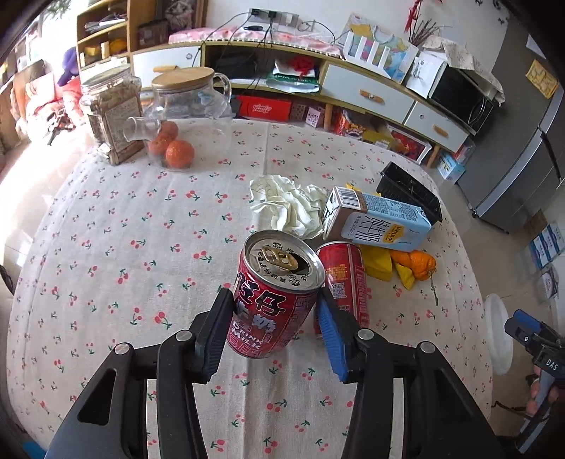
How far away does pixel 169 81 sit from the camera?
0.584 feet

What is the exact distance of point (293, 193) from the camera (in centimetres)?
21.6

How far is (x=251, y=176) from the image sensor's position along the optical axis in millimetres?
270

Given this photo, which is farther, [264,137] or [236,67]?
[236,67]

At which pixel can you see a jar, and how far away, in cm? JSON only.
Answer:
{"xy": [111, 113], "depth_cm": 19.1}

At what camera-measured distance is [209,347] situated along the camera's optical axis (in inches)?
2.80

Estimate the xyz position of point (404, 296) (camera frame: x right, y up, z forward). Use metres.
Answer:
(0.153, -0.069, 0.218)

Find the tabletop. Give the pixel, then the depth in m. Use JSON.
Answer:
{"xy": [106, 247], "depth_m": 0.184}

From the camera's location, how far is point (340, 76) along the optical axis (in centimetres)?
70.6

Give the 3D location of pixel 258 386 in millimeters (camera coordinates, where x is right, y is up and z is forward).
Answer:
(-14, -120, 147)

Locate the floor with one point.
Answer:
(21, 177)

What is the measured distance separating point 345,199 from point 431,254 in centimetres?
20.0

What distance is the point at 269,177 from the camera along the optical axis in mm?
213

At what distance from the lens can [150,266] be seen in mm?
186

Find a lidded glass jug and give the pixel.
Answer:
(191,95)

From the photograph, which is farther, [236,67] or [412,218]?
[236,67]

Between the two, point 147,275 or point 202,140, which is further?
point 202,140

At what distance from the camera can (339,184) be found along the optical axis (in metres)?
0.300

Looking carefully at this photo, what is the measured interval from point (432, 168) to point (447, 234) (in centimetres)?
116.4

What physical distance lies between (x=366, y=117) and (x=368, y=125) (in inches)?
1.83

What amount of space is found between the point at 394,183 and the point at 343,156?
12.2 centimetres
